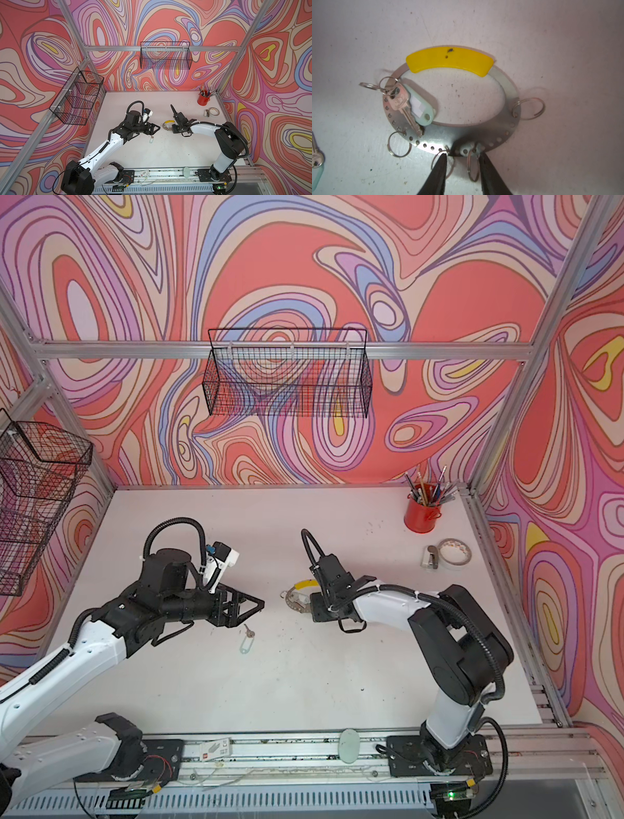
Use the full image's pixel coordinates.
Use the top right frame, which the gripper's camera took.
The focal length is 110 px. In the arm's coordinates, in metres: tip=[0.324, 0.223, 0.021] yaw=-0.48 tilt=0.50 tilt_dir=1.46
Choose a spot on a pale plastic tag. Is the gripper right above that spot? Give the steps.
Pale plastic tag: pixel (421, 104)
Going straight down, the gripper lands at: (462, 153)
Gap right in the picture ~ -0.041 m
Gap up in the picture ~ 0.043 m
Picture right, in the arm's axes = (cos(yaw), sin(yaw)) = (cos(-0.48), sin(-0.48)) = (0.887, -0.462)
Picture up, in the arm's axes = (-sin(yaw), cos(yaw)) = (0.462, 0.887)
Move = gap right * picture right + gap up * picture up = -0.041 * (0.887, -0.462) + 0.043 * (0.462, 0.887) = (-0.017, 0.057) m
Target = tip + move = (0.324, 0.223) + (-0.017, 0.057) = (0.307, 0.280) m
Length of the move = sqrt((-0.017)**2 + 0.057**2) = 0.059 m
Lined up (within 0.02 m)? 0.059 >= 0.02, so no
